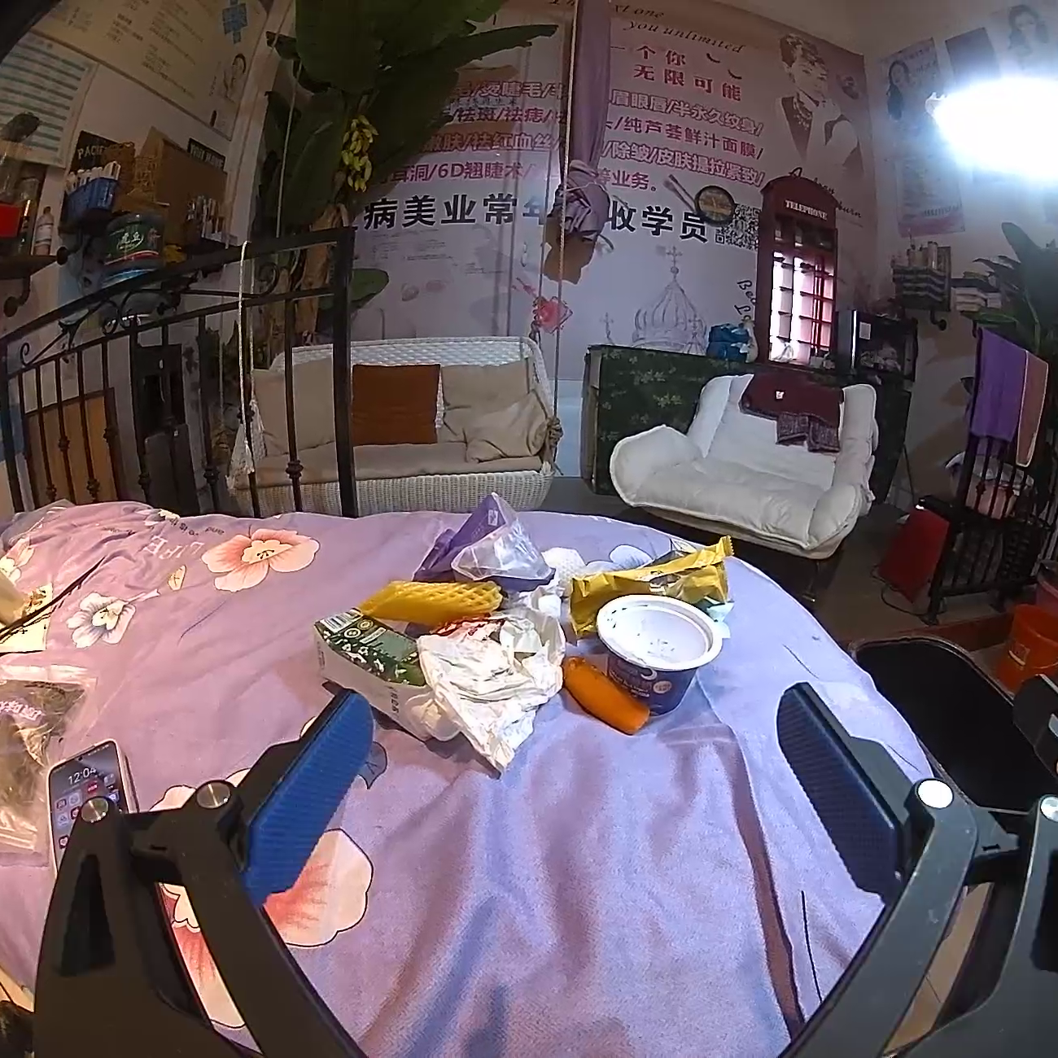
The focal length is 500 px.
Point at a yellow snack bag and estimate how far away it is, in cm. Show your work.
Position in the image: (649, 579)
Edge pixels: (570, 611), (725, 569)
Size in the image = √((725 - 570)² + (611 - 569)²) = 161 px
Real size ≈ 13.3 cm
Distance from the camera = focal length × real size / size in the image = 500 × 13.3 / 161 = 41.3 cm
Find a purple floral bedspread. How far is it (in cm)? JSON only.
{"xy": [572, 855], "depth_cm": 21.7}
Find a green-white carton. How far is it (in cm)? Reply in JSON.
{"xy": [365, 656], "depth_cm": 30.7}
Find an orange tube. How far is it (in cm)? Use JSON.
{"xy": [605, 694], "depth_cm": 33.0}
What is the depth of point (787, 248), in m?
2.360
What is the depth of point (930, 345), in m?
2.226
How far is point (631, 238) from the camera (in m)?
2.361
